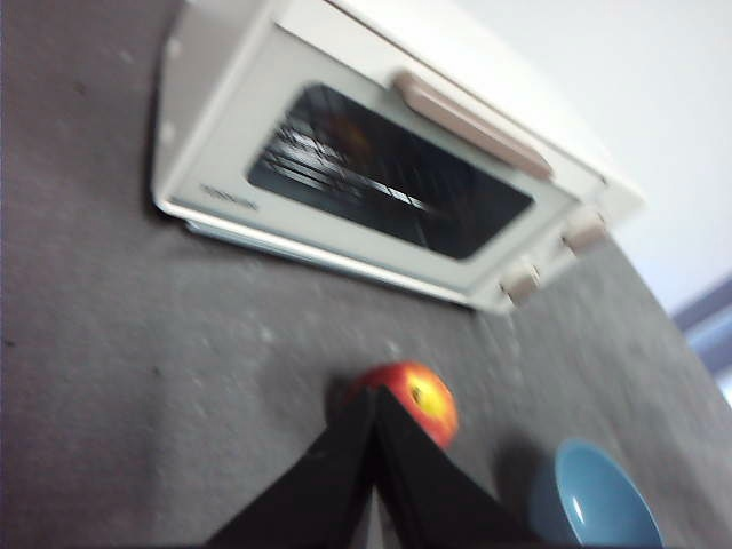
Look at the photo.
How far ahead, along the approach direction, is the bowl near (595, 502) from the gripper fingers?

25.2 cm

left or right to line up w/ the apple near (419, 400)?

right

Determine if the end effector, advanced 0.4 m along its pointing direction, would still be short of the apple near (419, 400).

no

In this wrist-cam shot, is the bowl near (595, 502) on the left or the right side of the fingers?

right

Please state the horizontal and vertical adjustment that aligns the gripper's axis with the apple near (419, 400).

2.8 cm to the right; 12.3 cm down

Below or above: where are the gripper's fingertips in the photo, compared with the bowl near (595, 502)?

above

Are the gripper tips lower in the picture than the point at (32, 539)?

no

